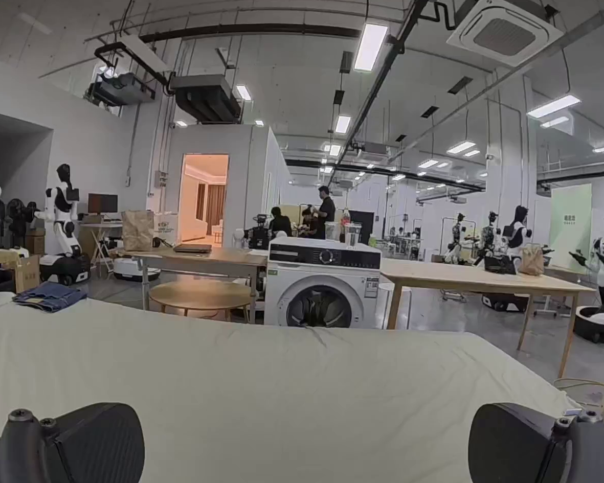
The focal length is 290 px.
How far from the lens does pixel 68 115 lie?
3.782 m

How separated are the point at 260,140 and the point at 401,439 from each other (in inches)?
257.66

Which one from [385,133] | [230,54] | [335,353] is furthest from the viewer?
[385,133]

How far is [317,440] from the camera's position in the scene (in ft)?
1.443

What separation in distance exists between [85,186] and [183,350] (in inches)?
215.75

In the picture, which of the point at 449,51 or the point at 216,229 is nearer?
the point at 449,51

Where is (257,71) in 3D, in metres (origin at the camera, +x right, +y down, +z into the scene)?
(-1.202, -4.631, 7.025)

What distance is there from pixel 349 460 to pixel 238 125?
22.255 feet

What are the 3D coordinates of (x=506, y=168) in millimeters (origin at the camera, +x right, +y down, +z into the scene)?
(4587, -1730, 5432)

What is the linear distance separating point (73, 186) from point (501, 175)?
8692mm

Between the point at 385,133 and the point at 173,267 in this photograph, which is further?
the point at 385,133

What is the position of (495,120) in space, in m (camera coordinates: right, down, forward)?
(4.553, -2.974, 5.581)

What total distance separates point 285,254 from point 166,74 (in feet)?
19.424

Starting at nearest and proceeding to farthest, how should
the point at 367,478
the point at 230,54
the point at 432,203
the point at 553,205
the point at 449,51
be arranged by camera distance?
the point at 367,478, the point at 553,205, the point at 449,51, the point at 230,54, the point at 432,203

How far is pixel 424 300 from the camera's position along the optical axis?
13.343ft

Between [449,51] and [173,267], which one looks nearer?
[173,267]

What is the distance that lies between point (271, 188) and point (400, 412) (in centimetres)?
716.4

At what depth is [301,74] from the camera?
23.594 feet

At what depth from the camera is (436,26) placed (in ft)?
14.078

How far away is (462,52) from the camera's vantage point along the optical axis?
4.983 meters

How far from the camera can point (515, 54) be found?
94.15 inches

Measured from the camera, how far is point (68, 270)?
9.365 feet

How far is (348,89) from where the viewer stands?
7.787 meters
